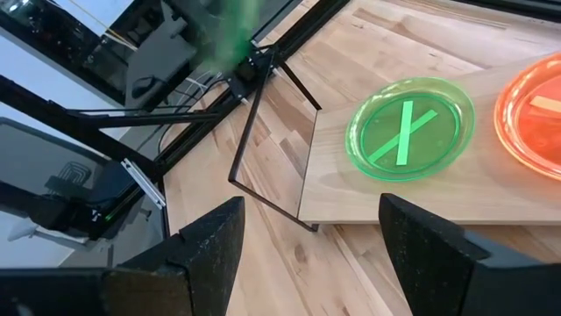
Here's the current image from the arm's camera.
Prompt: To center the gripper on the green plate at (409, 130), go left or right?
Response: right

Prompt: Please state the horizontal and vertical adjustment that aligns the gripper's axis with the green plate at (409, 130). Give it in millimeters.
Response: You'd move 151 mm right and 40 mm down.

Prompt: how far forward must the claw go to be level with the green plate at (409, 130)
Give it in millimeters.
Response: 265 mm.

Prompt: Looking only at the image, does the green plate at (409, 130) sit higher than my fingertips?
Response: Yes.

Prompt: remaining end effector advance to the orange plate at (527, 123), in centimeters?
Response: It's 19.5 cm.

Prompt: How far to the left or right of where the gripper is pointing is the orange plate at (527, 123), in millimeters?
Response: Around 243 mm right.

